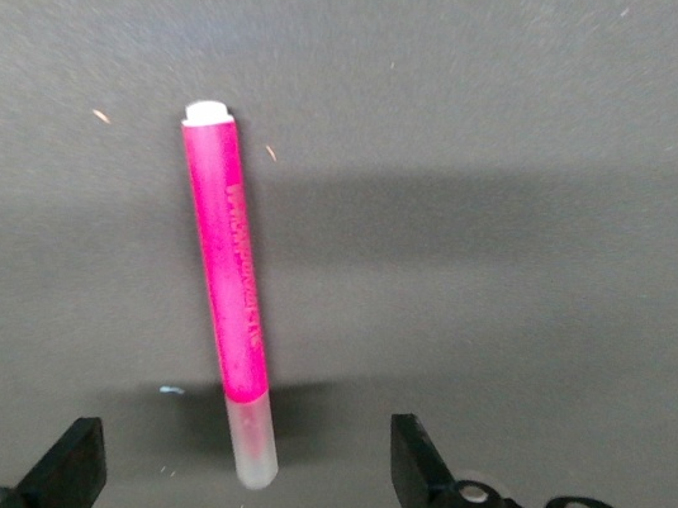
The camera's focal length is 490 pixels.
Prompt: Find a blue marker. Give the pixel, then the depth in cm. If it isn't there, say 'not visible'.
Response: not visible

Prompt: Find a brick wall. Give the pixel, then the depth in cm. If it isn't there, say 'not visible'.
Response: not visible

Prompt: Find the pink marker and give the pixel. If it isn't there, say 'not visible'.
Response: [228, 302]

